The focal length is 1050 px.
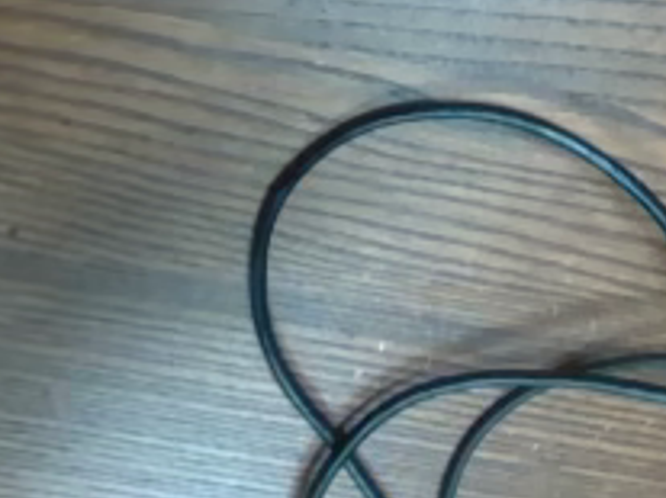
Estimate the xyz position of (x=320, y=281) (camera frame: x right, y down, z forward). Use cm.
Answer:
(-0.4, 0.9, 31.2)

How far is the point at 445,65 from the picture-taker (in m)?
0.296

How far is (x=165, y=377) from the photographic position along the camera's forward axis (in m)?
0.315

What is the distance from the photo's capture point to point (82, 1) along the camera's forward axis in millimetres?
278

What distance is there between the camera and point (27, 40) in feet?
0.918

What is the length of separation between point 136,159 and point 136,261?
0.031m

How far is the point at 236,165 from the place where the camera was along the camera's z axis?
298mm

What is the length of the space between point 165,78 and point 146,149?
0.021m

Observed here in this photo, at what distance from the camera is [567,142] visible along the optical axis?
0.306m

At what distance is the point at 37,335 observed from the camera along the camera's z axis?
307mm

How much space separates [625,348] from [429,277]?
0.217ft

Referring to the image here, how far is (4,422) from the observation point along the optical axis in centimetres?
31.4

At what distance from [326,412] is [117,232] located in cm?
8.4

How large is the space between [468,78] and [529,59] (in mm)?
18

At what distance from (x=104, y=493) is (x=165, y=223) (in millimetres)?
87

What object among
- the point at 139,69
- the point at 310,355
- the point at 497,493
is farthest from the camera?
the point at 497,493

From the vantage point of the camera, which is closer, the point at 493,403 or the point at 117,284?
the point at 117,284

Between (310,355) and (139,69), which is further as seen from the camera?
(310,355)

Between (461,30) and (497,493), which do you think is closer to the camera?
(461,30)

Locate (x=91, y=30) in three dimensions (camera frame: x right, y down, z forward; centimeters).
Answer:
(-6.7, -6.0, 28.1)

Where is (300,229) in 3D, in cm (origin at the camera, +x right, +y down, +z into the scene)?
(-1.0, -0.6, 30.6)

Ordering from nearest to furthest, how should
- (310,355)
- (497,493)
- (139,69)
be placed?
(139,69)
(310,355)
(497,493)

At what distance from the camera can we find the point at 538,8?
0.965 feet
